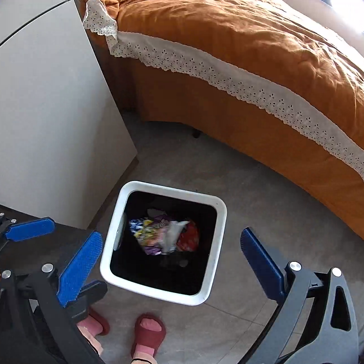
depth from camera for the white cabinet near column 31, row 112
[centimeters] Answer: Close to 17.9 centimeters.
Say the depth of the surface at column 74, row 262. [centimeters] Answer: The camera is 6.9 centimeters from the surface at column 74, row 262.
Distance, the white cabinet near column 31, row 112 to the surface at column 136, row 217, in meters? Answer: approx 0.328 meters
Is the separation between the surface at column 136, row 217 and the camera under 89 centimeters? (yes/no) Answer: yes
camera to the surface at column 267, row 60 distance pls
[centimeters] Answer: It's about 23.4 centimeters away.
